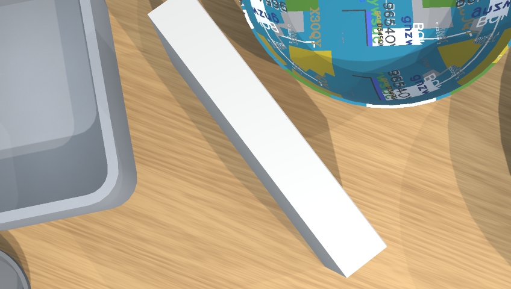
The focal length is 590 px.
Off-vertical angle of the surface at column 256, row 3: 36°
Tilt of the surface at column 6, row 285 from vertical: 90°
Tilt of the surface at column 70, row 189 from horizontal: 0°
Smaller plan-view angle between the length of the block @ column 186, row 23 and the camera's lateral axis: 53°
